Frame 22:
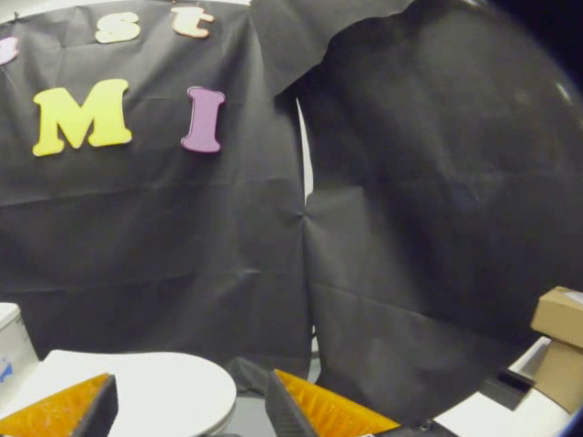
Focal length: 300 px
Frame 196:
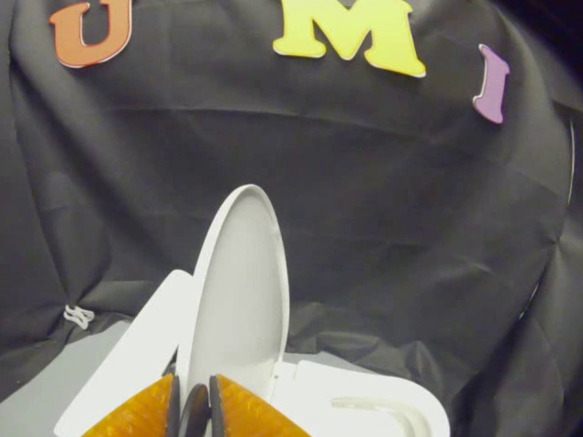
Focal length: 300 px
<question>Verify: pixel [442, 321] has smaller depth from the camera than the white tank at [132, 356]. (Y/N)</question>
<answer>N</answer>
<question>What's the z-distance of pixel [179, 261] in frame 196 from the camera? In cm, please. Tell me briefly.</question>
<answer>Close to 98.2 centimeters.</answer>
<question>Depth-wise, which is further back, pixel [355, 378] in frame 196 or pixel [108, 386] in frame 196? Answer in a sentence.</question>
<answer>It would be pixel [355, 378] in frame 196.</answer>
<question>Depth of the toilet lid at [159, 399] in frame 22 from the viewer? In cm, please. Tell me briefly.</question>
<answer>Roughly 38.4 centimeters from the viewpoint.</answer>
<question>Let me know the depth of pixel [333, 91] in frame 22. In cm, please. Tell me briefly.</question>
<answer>Maybe 82.7 centimeters.</answer>
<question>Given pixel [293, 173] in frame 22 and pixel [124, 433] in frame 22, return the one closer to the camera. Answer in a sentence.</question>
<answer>Pixel [124, 433] in frame 22 sits closer.</answer>
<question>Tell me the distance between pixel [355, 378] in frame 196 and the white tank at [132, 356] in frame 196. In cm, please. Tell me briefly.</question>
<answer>Best guess: 42.6 centimeters.</answer>
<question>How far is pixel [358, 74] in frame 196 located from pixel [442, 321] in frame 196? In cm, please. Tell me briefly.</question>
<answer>Best guess: 95.4 centimeters.</answer>
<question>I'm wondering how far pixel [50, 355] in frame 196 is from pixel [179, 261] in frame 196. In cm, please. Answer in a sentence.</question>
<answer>I get 65.9 centimeters.</answer>
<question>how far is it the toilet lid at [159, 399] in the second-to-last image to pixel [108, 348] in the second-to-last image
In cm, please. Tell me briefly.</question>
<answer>approx 74.6 centimeters</answer>
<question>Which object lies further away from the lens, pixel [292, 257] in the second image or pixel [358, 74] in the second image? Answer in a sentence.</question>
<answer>Pixel [292, 257] in the second image is further.</answer>
